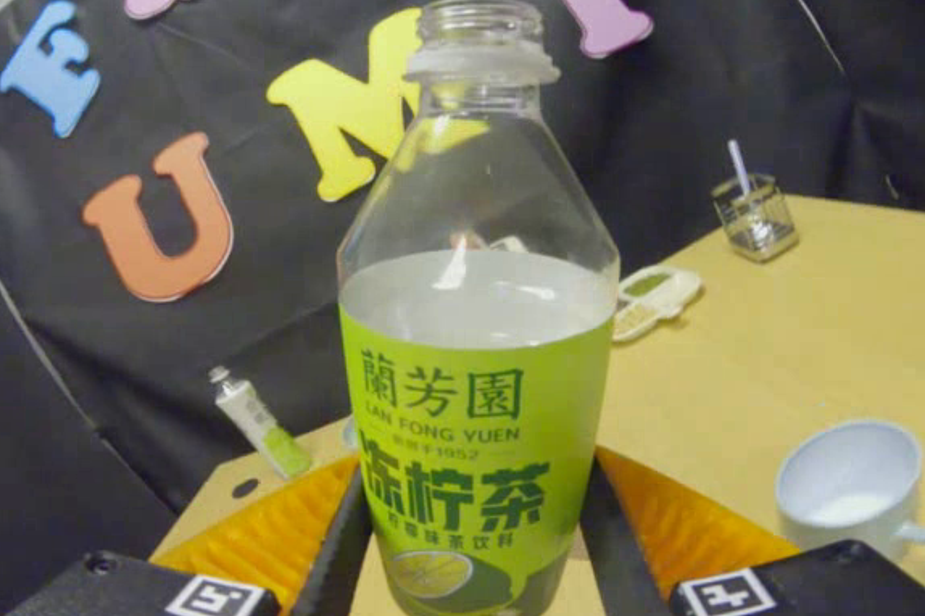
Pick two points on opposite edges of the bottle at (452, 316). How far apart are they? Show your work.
Physical span ≈ 5.2 cm
Edge pixels: (340, 316), (611, 316)
Span in the image = 611 - 340 = 271 px
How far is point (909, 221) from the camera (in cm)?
46.6
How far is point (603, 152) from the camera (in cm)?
84.2
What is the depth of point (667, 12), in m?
0.813
